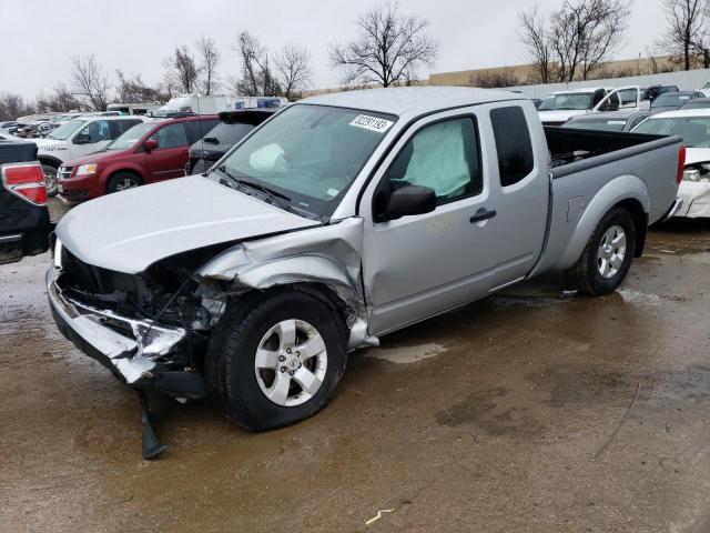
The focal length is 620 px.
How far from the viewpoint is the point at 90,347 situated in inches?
125

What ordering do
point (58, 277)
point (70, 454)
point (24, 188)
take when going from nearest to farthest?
point (70, 454) < point (58, 277) < point (24, 188)

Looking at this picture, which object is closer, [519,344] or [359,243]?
[359,243]

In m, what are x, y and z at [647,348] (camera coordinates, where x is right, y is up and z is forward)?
(2.10, -0.59, 4.46)

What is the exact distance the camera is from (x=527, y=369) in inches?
163

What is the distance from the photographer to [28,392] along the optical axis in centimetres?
396

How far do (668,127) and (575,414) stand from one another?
677 centimetres

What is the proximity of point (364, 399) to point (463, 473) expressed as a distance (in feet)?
3.02

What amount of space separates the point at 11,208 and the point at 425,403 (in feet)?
10.6

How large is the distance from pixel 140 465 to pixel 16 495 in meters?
0.56

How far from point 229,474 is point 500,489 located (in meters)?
1.31

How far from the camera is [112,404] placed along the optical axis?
3746 mm

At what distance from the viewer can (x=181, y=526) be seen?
2.69 meters

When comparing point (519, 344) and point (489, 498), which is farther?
point (519, 344)

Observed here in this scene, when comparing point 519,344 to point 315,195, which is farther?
point 519,344

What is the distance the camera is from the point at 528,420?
3.48m

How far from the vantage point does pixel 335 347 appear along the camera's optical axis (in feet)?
11.6

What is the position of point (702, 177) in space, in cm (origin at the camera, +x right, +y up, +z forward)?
(421, 108, 751)

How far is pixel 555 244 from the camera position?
15.8ft

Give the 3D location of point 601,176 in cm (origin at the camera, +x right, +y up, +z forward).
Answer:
(201, 73, 505)

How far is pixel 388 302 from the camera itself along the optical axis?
379 centimetres

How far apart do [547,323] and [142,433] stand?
125 inches

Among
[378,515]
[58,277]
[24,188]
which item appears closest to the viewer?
[378,515]
